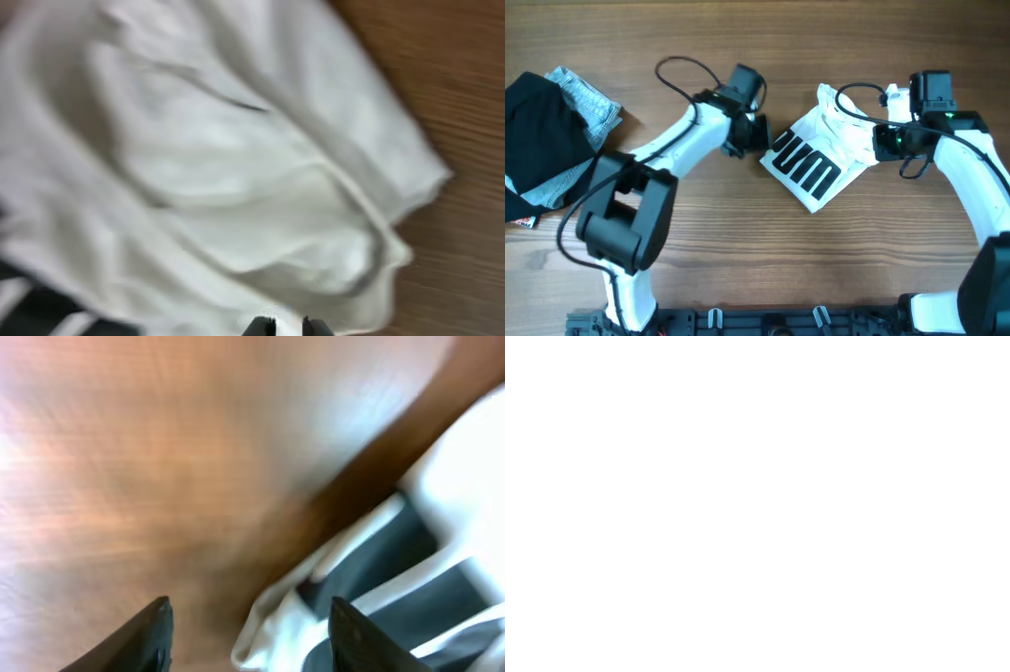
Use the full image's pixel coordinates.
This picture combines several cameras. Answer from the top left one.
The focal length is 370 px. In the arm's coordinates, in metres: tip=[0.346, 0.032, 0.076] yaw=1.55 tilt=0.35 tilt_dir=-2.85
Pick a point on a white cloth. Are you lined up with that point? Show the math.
White cloth: pixel (223, 191)
Spot straight below the gripper: (308, 256)
Gap right in the picture ≈ -0.042 m
Gap up in the picture ≈ 0.031 m
Picture right, in the arm's axes = (cos(yaw), sin(yaw)) = (cos(1.55), sin(1.55)) = (0.021, 1.000)
Picture up, in the arm's axes = (-sin(yaw), cos(yaw)) = (-1.000, 0.021)
Move = gap right · picture right + gap up · picture up = -0.042 · (0.021, 1.000) + 0.031 · (-1.000, 0.021) = (-0.032, -0.041) m
Goal = tip + move = (0.346, 0.032) + (-0.032, -0.041) = (0.314, -0.009) m
Distance to move = √((-0.032)² + (-0.041)²) = 0.052 m
Lined up (within 0.02 m)? 0.052 ≥ 0.02, so no
